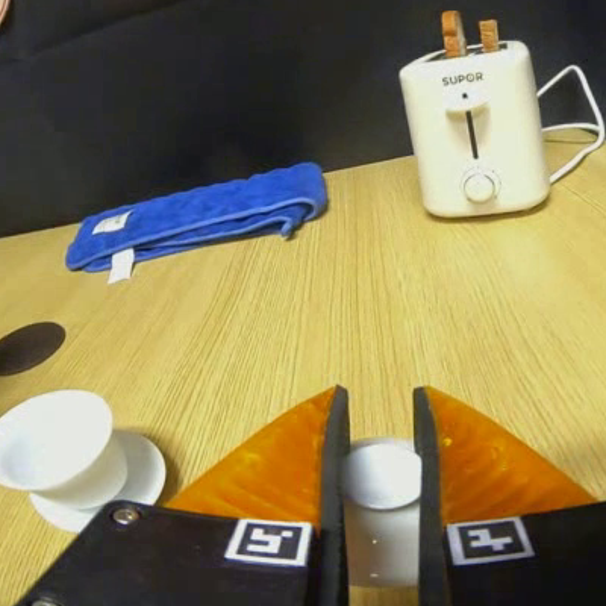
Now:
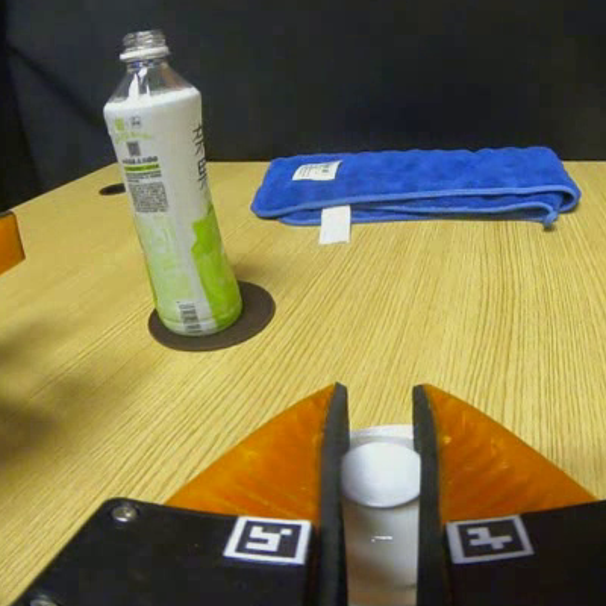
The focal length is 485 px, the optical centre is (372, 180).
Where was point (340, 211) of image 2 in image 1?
[125, 253]
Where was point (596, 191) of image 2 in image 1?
[349, 194]
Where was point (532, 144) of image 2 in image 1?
[299, 162]
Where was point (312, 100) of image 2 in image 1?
[106, 158]
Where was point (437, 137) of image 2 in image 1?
[214, 171]
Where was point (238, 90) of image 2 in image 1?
[49, 163]
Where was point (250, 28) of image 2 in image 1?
[44, 103]
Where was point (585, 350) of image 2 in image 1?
[271, 339]
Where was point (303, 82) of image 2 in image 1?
[95, 144]
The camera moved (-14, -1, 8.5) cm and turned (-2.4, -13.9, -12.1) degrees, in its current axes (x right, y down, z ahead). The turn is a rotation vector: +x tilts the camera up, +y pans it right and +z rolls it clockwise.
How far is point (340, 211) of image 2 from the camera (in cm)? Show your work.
Same point in image 1: (125, 253)
Lens distortion: too large to triangulate
Depth by eye: about 51.0 cm
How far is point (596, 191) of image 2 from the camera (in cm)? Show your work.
Same point in image 1: (349, 194)
Lens distortion: too large to triangulate
Depth by eye: about 51.6 cm
